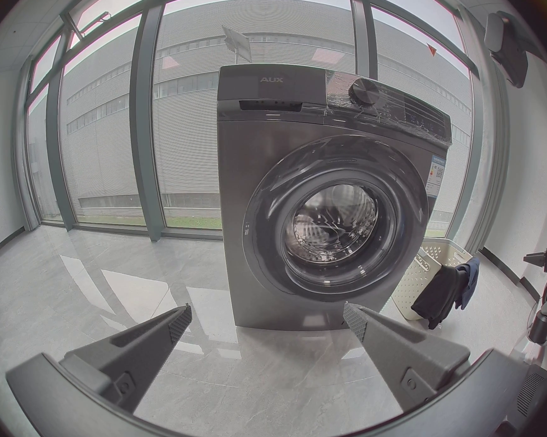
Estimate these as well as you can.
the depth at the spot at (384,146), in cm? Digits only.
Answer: 30.4
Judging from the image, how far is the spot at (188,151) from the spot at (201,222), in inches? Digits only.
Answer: 21.5
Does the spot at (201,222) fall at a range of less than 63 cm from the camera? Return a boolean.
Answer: False
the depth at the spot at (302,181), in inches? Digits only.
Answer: 13.6
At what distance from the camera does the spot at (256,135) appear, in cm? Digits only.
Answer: 30.6
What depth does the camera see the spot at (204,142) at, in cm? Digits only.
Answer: 98.7
